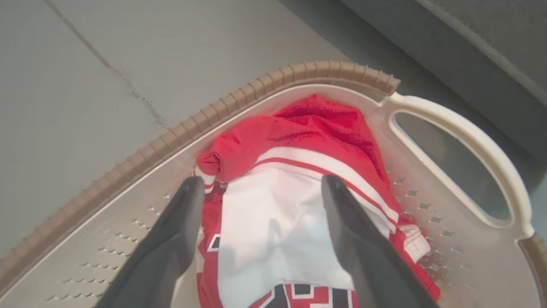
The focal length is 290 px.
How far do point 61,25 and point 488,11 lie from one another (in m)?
0.449

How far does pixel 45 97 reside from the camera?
320mm

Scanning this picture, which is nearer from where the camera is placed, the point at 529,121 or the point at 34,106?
the point at 529,121

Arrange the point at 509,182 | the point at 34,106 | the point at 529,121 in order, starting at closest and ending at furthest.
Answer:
the point at 509,182 < the point at 529,121 < the point at 34,106

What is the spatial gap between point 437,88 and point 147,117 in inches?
13.52

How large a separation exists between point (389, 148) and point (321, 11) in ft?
0.801

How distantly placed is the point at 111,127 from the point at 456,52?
1.165 feet

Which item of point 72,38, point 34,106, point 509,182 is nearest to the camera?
point 509,182

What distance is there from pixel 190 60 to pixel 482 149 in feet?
1.004

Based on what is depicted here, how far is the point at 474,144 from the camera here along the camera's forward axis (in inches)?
5.34

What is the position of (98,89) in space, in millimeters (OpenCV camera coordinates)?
(-203, -75, 335)

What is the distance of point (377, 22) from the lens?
294mm

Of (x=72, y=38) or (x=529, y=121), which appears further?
(x=72, y=38)

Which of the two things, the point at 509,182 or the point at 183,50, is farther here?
the point at 183,50

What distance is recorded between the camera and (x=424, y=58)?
0.287 meters

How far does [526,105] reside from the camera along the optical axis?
251 millimetres

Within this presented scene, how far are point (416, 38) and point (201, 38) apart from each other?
0.748 ft

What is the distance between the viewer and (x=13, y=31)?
13.30 inches

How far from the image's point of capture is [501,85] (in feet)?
0.834

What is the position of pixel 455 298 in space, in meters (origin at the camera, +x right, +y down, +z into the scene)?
(0.121, 0.096, 0.189)

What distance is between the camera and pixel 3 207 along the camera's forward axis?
0.909 ft

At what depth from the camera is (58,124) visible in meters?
0.314

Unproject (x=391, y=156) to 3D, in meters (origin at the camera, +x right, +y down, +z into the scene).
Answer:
(0.075, 0.002, 0.186)
